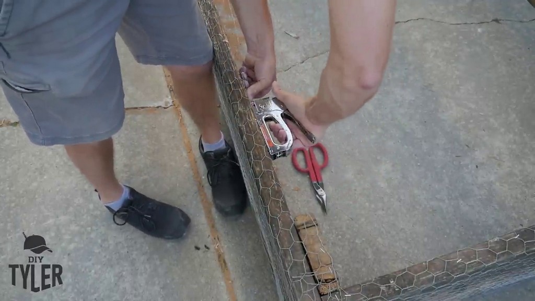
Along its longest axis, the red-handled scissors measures 0.2m.
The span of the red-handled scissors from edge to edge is 0.1m.
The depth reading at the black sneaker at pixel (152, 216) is 1.7m.
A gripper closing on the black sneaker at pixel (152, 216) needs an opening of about 0.1m.
